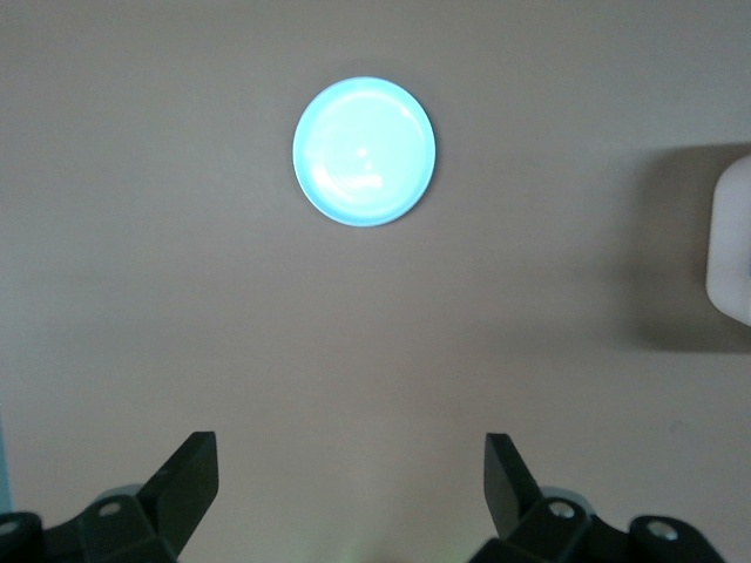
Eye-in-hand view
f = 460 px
In reality, the blue plate seen at (x=364, y=147) is 184 mm wide.
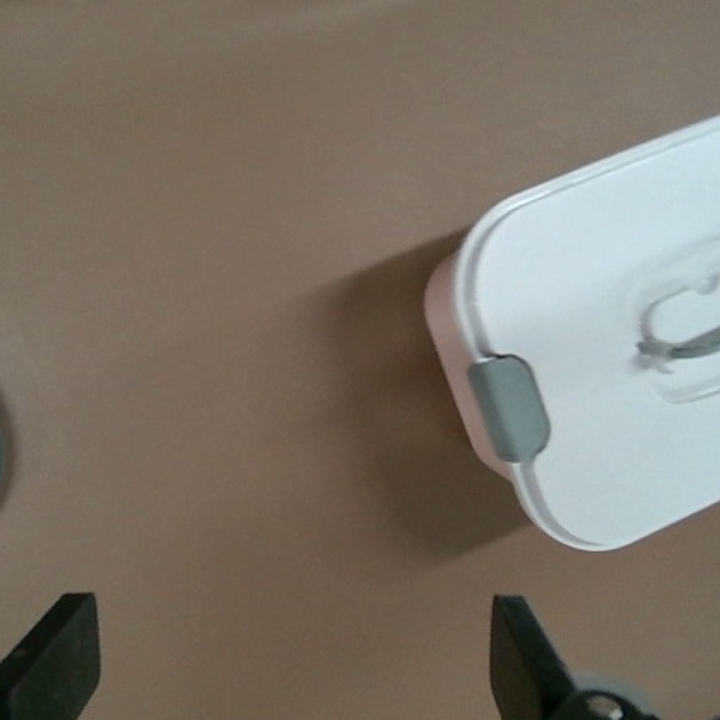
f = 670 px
In reality, the grey latch seen at (x=508, y=397) is 35 mm wide.
